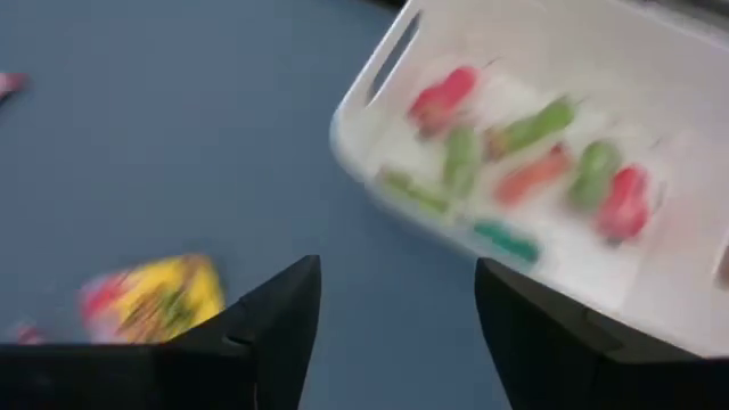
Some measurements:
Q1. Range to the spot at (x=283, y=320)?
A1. 7.0 centimeters

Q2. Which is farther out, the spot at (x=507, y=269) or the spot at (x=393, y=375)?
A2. The spot at (x=393, y=375)

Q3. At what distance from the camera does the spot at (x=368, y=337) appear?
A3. 22.0 centimeters

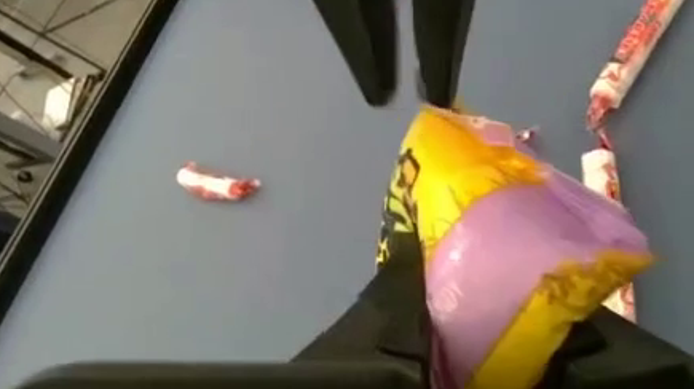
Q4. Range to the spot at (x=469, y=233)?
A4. 7.2 centimeters

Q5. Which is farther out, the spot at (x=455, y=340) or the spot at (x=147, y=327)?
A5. The spot at (x=147, y=327)

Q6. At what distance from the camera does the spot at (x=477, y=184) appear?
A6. 7.6 centimeters

